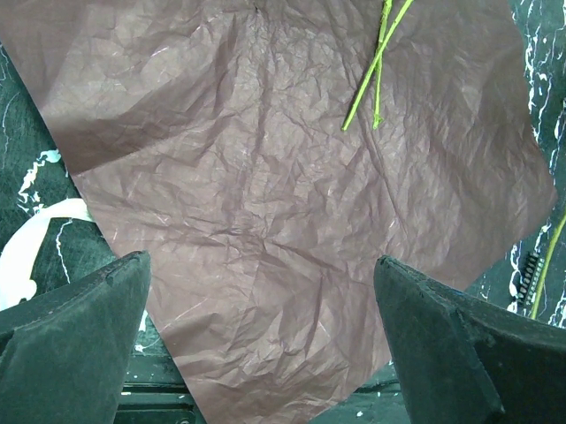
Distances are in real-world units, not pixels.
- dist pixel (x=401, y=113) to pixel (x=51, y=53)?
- 330 mm.
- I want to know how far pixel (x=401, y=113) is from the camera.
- 417 mm.
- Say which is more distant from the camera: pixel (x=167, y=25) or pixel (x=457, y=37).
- Pixel (x=457, y=37).
